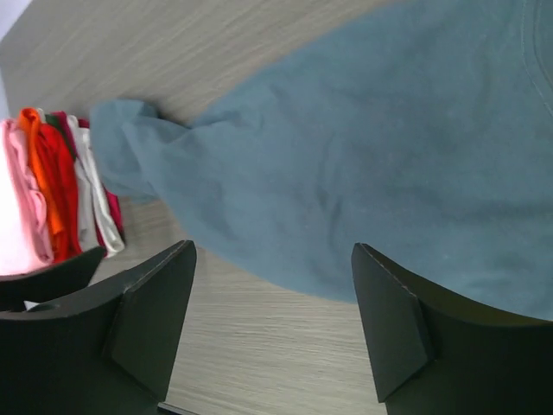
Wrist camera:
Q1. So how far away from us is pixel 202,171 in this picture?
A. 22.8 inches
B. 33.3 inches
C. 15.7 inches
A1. C. 15.7 inches

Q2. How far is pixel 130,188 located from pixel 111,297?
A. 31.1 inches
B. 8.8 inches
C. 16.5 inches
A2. C. 16.5 inches

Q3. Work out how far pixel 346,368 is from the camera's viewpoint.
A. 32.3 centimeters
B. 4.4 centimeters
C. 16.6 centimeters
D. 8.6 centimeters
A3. A. 32.3 centimeters

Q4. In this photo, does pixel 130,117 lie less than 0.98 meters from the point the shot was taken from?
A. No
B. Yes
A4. B. Yes

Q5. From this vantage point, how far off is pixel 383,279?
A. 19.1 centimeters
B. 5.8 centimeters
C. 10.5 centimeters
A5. C. 10.5 centimeters

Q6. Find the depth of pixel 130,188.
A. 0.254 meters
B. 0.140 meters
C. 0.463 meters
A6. C. 0.463 meters

